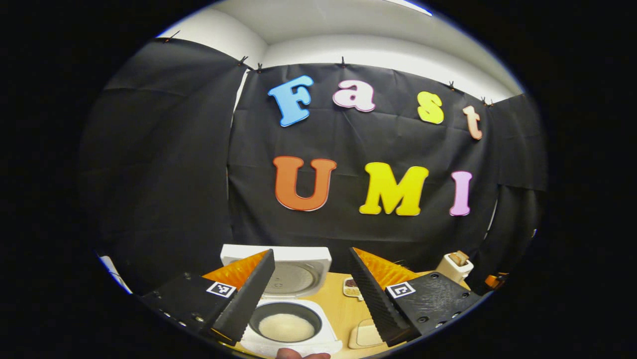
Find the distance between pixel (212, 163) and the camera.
About 0.65 m.
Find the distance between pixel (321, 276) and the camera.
About 0.30 m.
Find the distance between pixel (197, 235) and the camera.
About 0.56 m.
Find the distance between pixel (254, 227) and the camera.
About 0.78 m.
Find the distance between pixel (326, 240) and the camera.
About 0.73 m.
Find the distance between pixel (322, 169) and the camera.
About 0.75 m.
